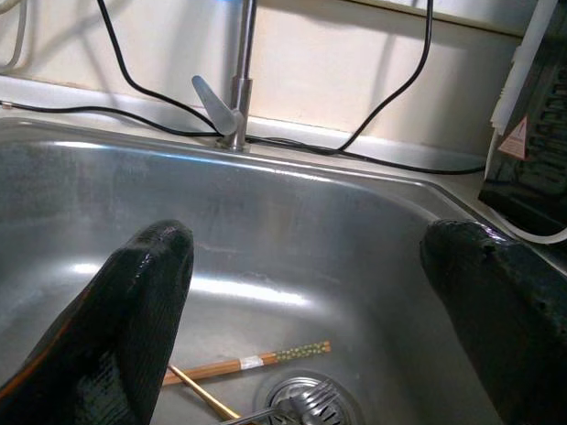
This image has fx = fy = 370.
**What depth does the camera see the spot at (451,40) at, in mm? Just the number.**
468

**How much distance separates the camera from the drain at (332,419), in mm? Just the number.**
326

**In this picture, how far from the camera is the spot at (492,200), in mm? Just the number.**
409

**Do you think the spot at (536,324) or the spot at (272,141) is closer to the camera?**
spot at (536,324)

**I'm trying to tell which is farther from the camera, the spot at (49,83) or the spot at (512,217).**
spot at (49,83)

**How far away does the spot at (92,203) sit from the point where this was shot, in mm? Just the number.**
381

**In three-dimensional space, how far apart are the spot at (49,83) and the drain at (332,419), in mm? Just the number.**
519

